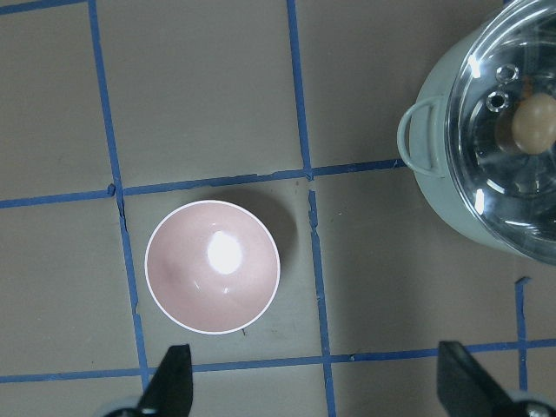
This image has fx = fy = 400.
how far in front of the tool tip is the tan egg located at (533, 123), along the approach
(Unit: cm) 24.0 centimeters
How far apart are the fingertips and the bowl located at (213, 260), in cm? 35.5 centimeters
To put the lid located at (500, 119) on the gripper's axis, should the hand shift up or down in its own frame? up
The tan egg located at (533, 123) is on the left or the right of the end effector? right
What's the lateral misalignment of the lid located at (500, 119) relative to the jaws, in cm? 21.5 centimeters right
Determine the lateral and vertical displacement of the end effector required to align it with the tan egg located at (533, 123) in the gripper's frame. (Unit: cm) 23.3 centimeters right, then 11.6 centimeters up
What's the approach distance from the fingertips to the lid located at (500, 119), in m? 0.267 meters
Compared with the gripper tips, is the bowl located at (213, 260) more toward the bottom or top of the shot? top
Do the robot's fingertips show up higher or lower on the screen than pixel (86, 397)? higher
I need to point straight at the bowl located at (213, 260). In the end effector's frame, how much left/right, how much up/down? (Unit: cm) 9.6 centimeters left, then 4.1 centimeters down
